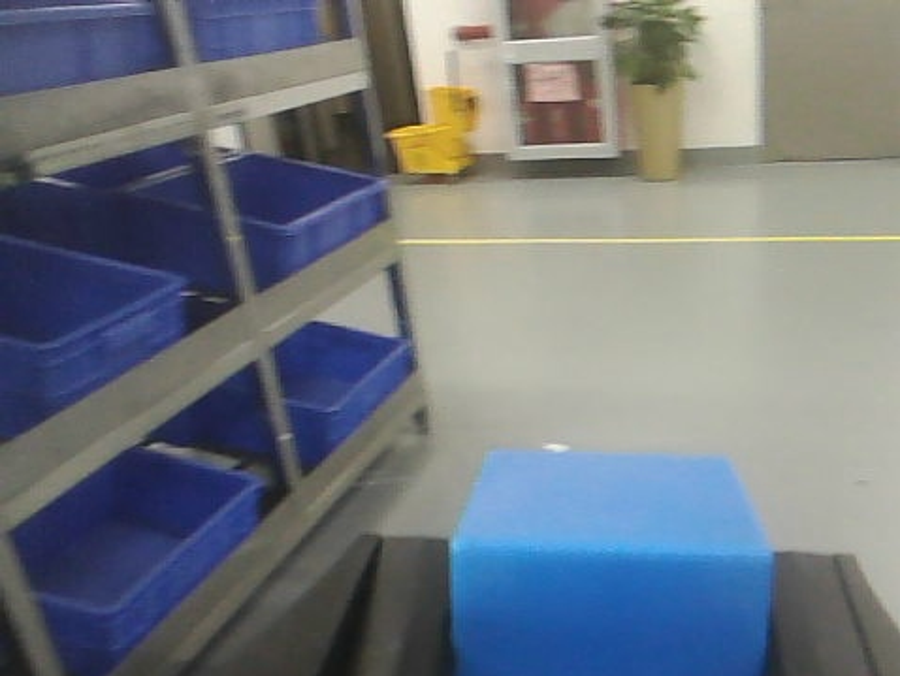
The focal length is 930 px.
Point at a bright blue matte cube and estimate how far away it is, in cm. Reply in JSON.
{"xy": [612, 575], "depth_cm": 9.6}
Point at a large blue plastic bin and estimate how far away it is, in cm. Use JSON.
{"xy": [136, 535], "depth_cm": 160.0}
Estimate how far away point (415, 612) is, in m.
0.10
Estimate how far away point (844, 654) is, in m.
0.10
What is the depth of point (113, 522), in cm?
161.9
